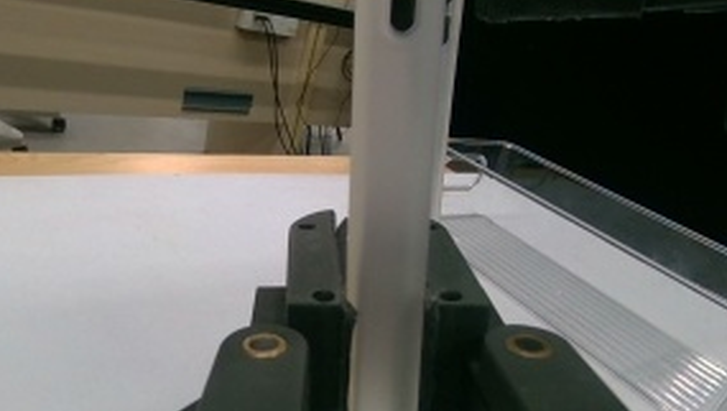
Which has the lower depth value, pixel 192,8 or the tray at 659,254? tray at 659,254
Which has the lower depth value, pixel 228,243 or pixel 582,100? pixel 228,243
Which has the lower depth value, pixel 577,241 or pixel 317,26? pixel 577,241
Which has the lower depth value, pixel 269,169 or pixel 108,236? pixel 108,236
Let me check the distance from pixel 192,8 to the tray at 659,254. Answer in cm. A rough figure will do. 132
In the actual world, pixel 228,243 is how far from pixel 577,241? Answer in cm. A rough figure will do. 28
